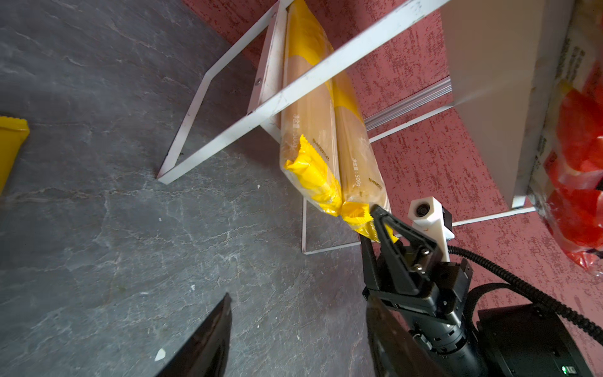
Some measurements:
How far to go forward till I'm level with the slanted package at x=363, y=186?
11.5 cm.
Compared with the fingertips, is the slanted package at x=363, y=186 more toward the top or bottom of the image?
Top.
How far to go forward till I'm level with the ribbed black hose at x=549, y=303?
5.7 cm.
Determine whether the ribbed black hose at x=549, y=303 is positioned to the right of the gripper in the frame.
Yes.
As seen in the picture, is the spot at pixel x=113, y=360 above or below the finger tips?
Below.
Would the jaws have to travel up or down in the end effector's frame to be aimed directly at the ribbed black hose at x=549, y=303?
Down.
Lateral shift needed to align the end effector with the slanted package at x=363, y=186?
Right: 6.0 cm.
